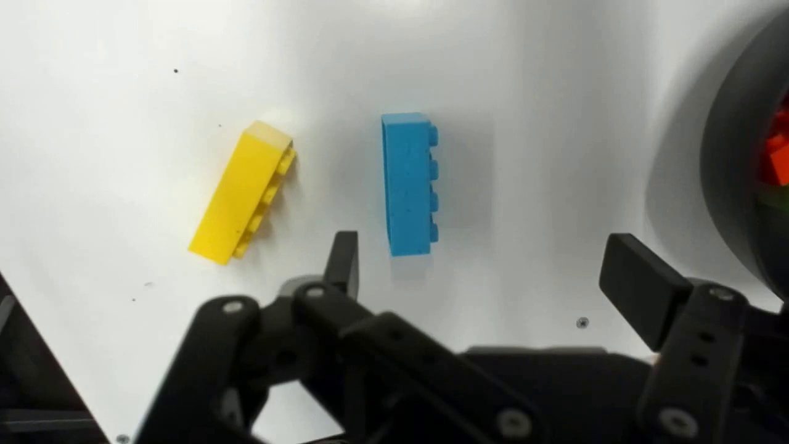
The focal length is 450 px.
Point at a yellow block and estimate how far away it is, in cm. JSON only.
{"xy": [240, 192], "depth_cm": 20.3}
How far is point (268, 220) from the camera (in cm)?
24.1
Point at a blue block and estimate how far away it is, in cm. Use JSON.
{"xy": [407, 185], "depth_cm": 20.7}
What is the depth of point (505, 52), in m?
0.220
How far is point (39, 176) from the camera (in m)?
0.224
